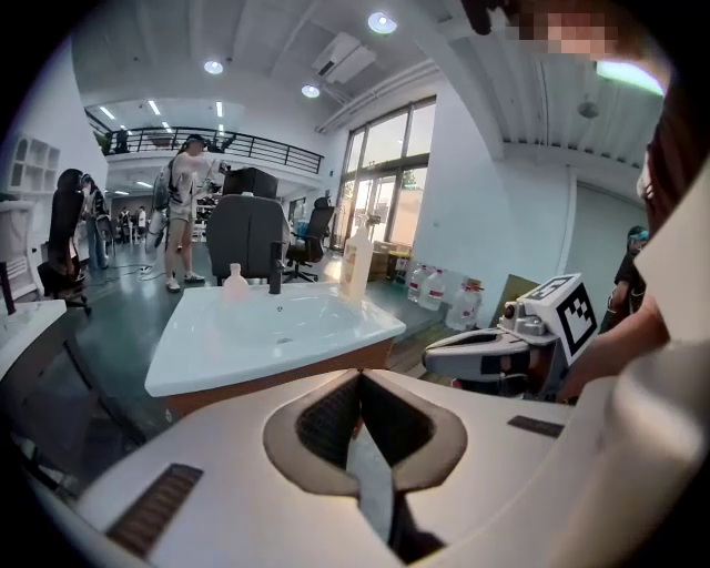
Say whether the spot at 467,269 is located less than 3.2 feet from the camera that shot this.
No.
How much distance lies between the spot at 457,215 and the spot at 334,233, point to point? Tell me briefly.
It's about 12.2 feet.
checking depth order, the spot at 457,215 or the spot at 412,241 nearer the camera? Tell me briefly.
It looks like the spot at 457,215 is nearer.
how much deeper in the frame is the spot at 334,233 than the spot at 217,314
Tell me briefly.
Estimated 15.8 feet.
